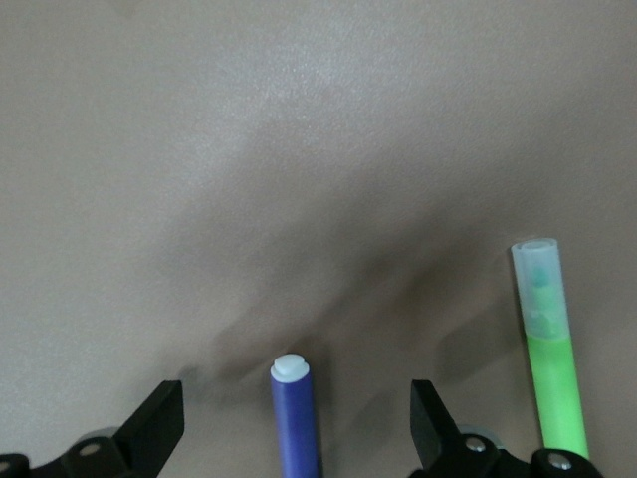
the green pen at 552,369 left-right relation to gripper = right
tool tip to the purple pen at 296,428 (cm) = 1.6
